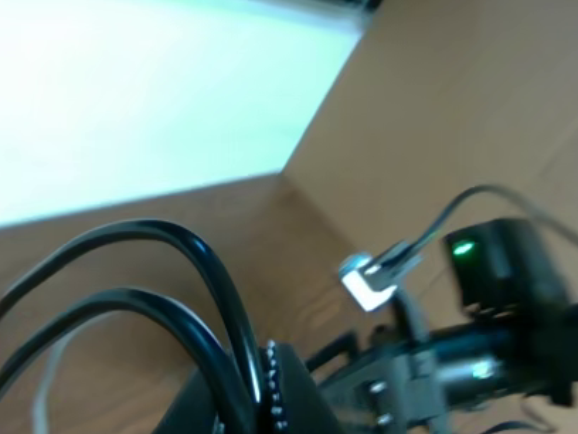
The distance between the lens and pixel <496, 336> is 339 millimeters.
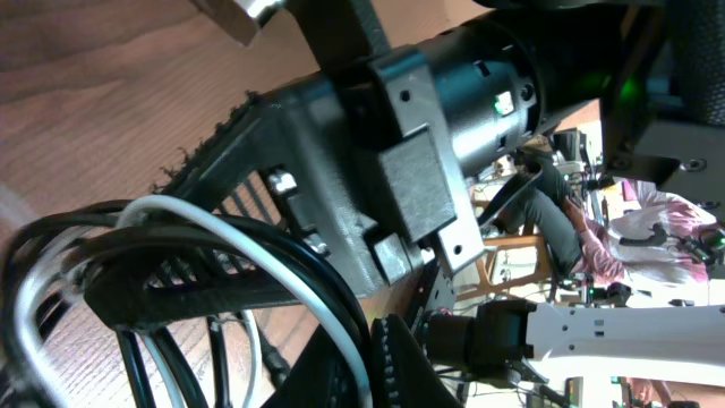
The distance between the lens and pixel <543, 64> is 132 millimeters.
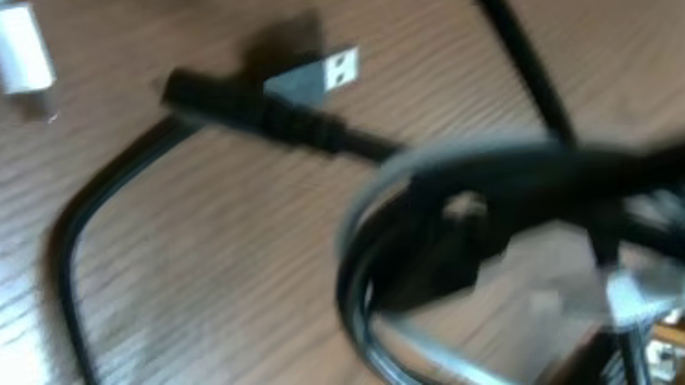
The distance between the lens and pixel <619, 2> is 346 millimeters.
